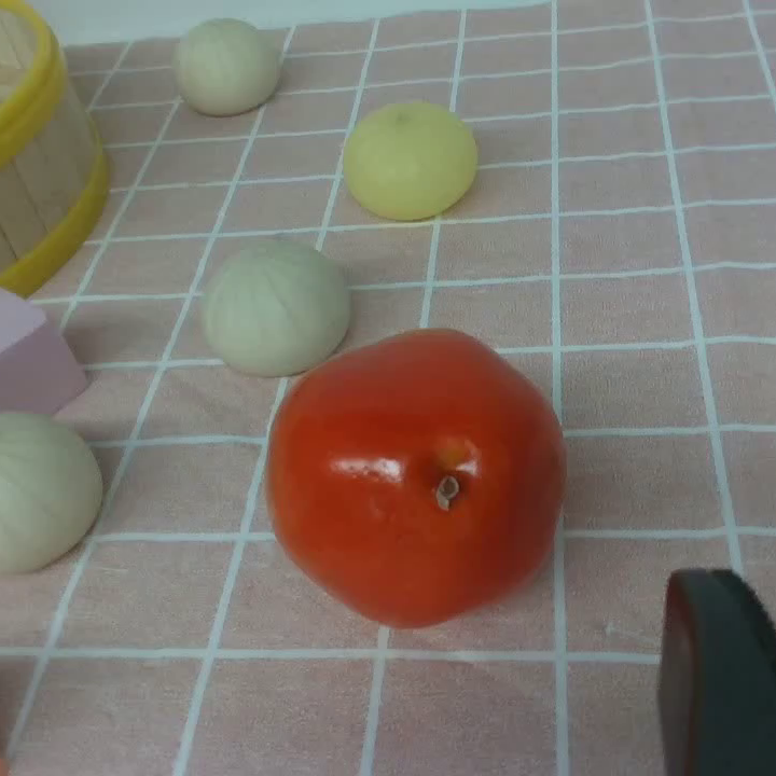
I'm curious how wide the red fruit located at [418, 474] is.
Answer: 7.6 centimeters
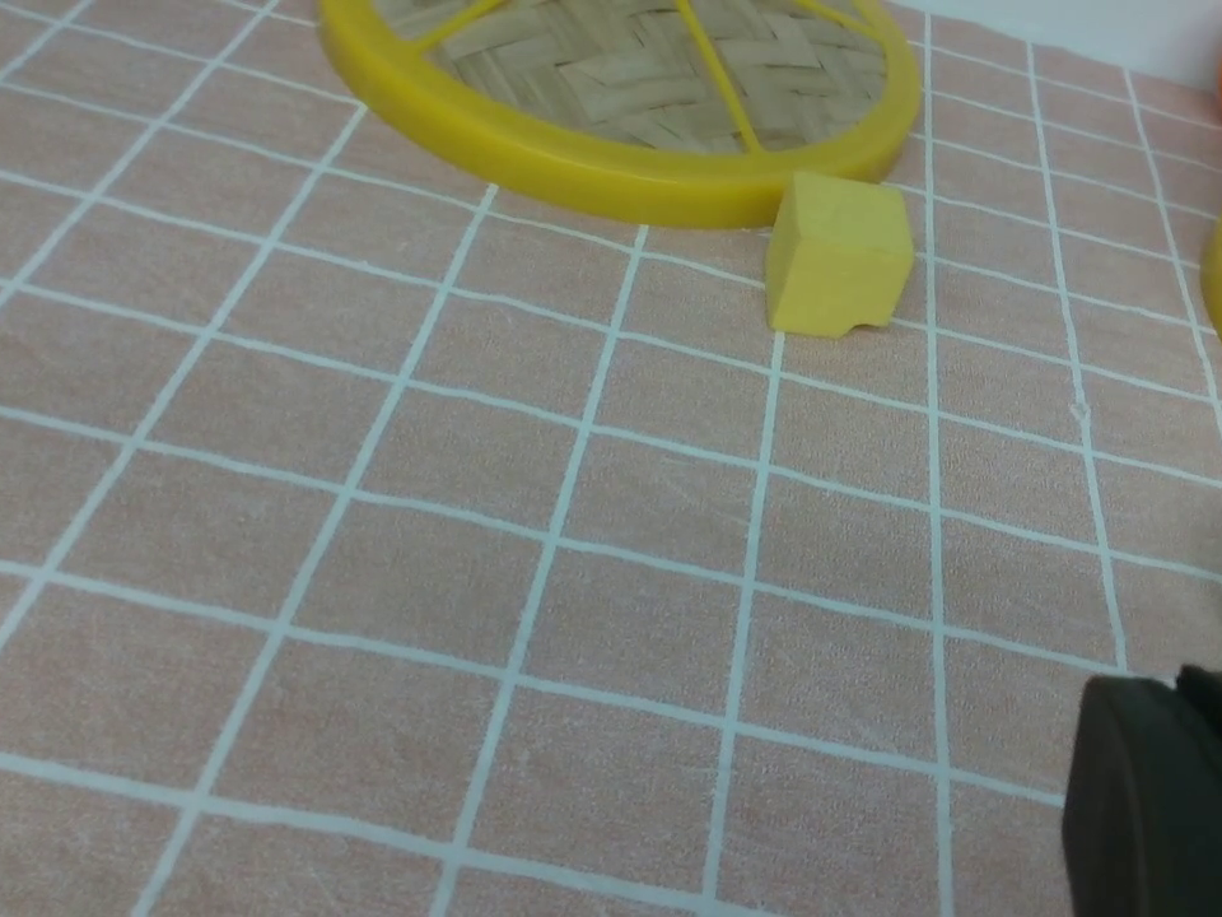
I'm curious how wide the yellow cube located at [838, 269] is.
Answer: 4.4 centimeters
